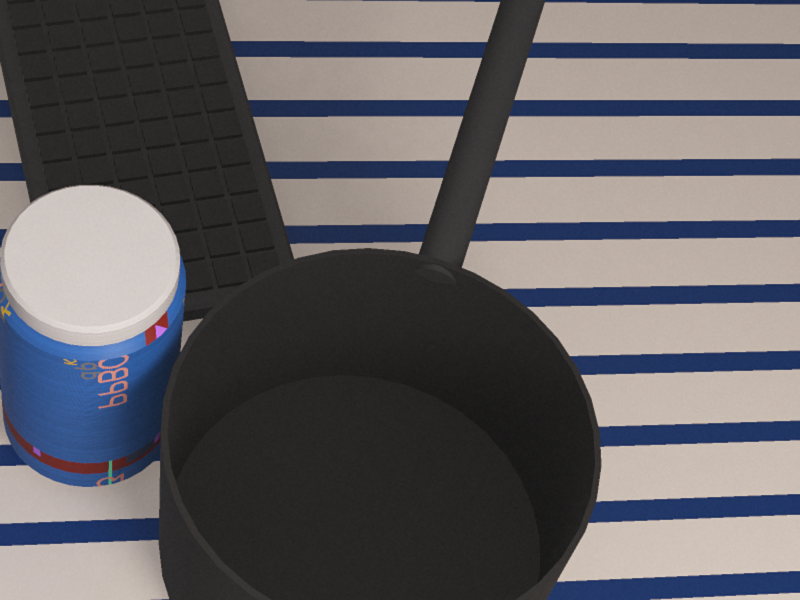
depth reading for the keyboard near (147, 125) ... 1066 millimeters.
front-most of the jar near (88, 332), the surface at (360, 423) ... The jar near (88, 332).
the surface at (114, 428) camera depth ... 911 millimeters.
